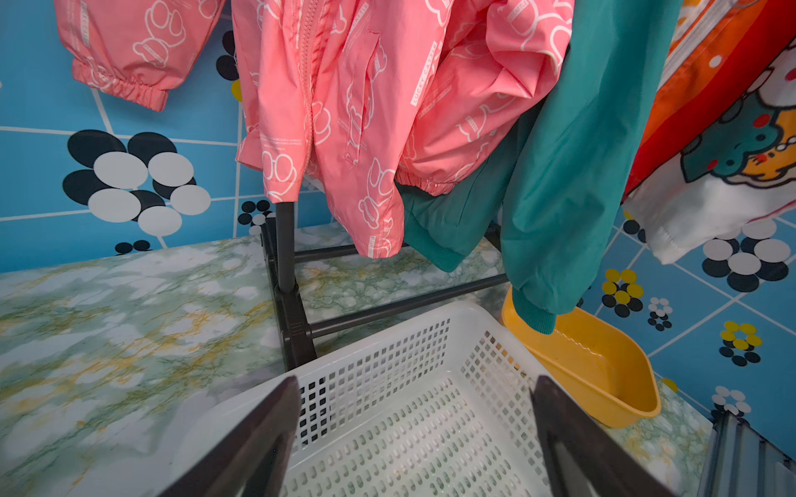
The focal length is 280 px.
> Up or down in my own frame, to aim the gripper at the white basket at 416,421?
In the end effector's frame, the vertical direction toward the white basket at 416,421 is down.
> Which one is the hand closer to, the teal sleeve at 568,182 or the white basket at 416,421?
Among the teal sleeve at 568,182 and the white basket at 416,421, the end effector's fingertips are closer to the teal sleeve.
